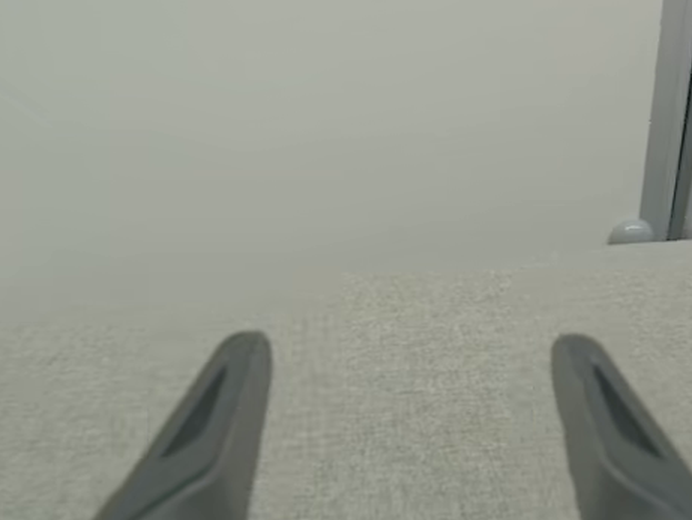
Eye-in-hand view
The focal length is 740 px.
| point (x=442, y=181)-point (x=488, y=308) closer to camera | point (x=488, y=308) |
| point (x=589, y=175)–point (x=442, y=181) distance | 12 cm |
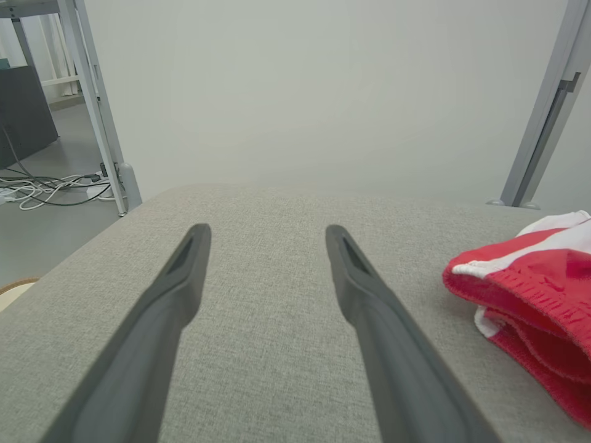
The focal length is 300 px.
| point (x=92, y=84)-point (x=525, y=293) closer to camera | point (x=525, y=293) |
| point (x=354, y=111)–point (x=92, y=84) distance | 70 cm |
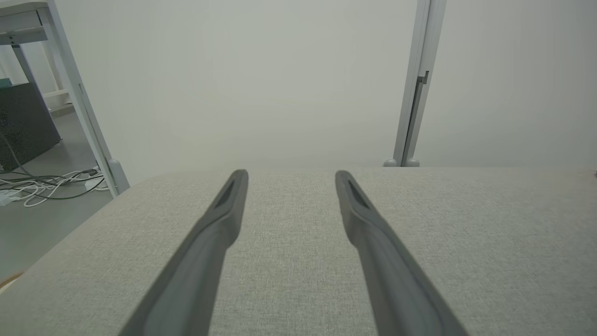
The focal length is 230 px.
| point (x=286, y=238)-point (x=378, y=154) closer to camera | point (x=286, y=238) |
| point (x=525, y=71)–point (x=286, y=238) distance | 77 cm |
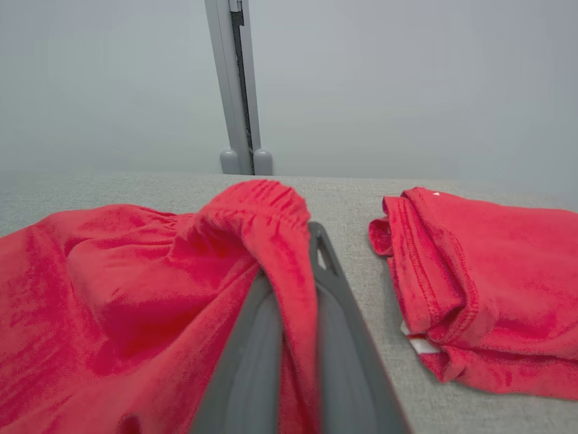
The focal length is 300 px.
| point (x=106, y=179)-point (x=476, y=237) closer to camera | point (x=476, y=237) |
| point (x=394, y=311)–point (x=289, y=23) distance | 46 cm |
